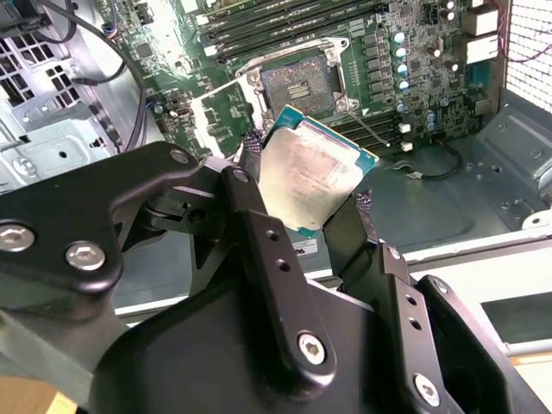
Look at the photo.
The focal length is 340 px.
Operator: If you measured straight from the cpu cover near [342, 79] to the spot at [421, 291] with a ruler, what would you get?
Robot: 9.4 in
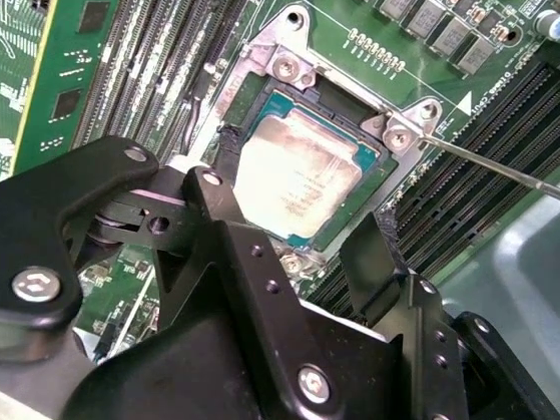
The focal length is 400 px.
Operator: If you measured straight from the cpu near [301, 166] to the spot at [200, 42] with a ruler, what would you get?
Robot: 2.1 in
